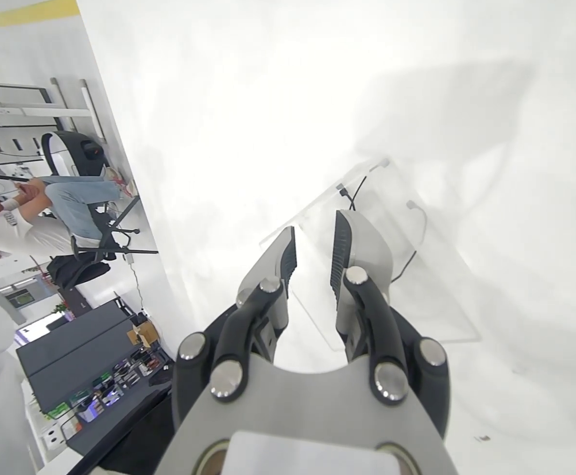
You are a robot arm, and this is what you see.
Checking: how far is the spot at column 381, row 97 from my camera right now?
approx. 10.5 cm
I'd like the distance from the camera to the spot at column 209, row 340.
approx. 7.6 cm
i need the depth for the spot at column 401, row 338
approx. 6.5 cm
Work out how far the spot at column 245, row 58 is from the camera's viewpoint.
approx. 14.8 cm
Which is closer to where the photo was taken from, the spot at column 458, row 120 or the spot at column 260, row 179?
the spot at column 458, row 120
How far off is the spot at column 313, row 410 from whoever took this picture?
approx. 5.3 cm
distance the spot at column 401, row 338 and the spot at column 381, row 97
approx. 11.4 cm
